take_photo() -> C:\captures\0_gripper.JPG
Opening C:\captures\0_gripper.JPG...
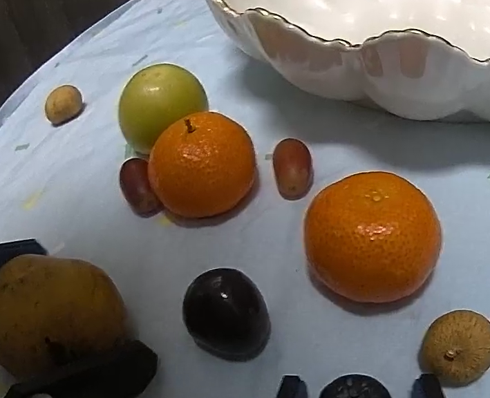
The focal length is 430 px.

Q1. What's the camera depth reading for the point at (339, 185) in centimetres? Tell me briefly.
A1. Depth: 13 centimetres.

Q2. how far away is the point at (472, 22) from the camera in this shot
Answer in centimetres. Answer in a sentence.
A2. That's 27 centimetres.

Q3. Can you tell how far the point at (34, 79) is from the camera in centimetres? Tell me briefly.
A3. Around 34 centimetres.

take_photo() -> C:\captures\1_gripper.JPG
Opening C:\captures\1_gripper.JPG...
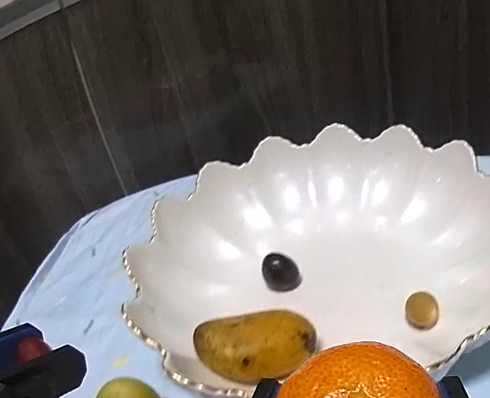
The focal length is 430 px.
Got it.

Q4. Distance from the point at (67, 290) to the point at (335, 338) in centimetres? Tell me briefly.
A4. Somewhere around 28 centimetres.

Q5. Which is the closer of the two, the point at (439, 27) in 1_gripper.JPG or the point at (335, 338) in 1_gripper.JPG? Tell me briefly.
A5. Looks like the point at (335, 338) in 1_gripper.JPG.

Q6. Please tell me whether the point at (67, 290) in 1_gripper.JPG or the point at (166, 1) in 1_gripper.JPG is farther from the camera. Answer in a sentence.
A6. The point at (166, 1) in 1_gripper.JPG lies farther out.

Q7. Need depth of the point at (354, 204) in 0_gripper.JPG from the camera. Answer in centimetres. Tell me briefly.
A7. 12 centimetres or so.

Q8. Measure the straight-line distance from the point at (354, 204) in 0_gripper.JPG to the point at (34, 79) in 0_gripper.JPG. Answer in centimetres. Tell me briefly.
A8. Close to 34 centimetres.

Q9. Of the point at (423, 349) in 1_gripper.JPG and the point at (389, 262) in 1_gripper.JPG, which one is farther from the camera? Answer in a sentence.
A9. The point at (389, 262) in 1_gripper.JPG lies farther out.

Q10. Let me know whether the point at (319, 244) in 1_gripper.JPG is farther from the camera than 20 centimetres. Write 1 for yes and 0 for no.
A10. 1

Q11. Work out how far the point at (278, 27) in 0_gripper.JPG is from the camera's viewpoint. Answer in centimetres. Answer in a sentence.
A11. Its depth is about 16 centimetres.

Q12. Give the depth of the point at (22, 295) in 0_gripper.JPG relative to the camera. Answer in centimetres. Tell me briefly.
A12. Somewhere near 13 centimetres.

